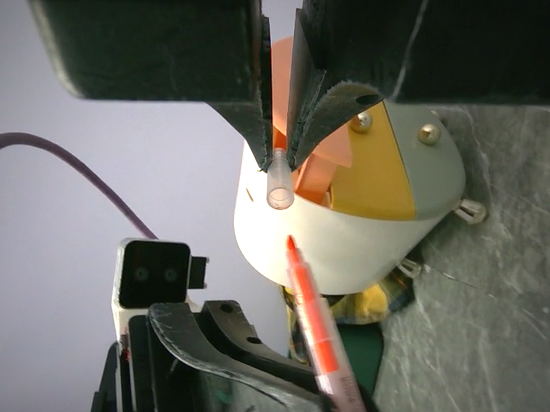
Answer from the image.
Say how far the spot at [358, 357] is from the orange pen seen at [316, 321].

About 453 millimetres.

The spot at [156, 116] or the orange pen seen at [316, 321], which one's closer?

The orange pen seen at [316, 321] sits closer.

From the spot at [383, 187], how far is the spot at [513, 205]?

My estimate is 125 millimetres.

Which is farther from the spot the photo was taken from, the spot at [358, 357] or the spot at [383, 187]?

The farther one is the spot at [358, 357].

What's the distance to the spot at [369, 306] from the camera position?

Around 481 millimetres.

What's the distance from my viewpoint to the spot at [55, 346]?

Somewhere near 682 millimetres.

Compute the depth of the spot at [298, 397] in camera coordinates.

It's roughly 97 millimetres from the lens.

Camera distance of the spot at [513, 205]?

That's 314 millimetres.

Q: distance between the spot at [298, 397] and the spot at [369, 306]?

That's roughly 417 millimetres.

